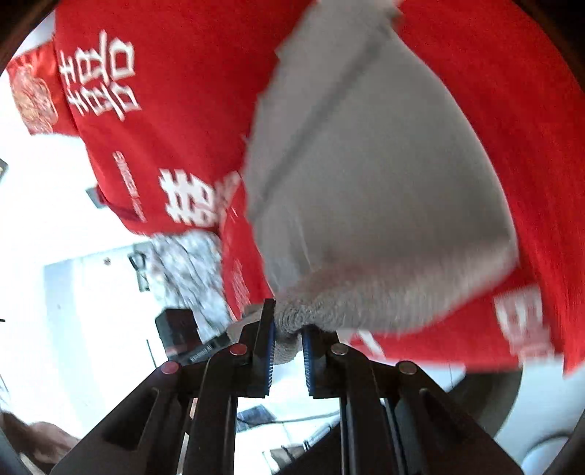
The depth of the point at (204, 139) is 0.448m.
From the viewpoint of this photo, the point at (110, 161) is 0.469m away.
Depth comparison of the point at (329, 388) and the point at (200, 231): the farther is the point at (200, 231).
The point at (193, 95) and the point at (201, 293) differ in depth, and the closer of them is the point at (193, 95).
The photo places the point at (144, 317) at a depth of 2.387m.
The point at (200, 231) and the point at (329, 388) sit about 0.998m from each other.
